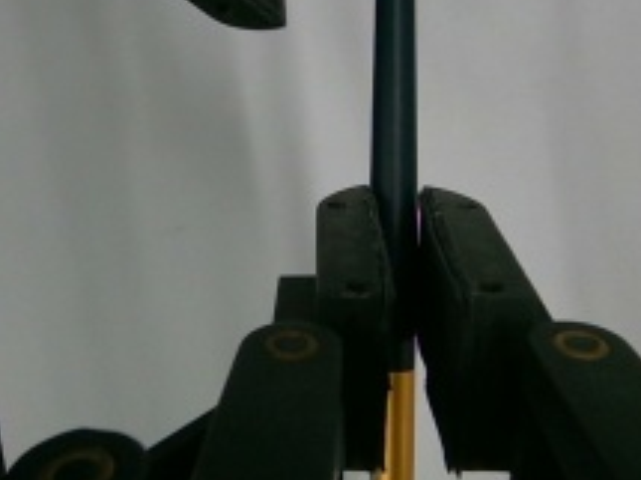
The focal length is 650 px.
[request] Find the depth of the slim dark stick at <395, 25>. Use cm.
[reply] 8.8 centimeters
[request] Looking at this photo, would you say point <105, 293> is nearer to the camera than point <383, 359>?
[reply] no
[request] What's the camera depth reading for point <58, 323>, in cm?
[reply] 22.4 centimeters
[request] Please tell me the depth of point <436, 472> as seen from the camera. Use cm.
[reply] 22.4 centimeters
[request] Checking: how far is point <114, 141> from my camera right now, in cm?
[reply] 22.0 centimeters
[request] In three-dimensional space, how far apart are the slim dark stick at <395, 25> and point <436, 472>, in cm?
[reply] 17.7 centimeters
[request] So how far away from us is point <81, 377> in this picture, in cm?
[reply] 22.4 centimeters
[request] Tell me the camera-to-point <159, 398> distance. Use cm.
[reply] 22.4 centimeters
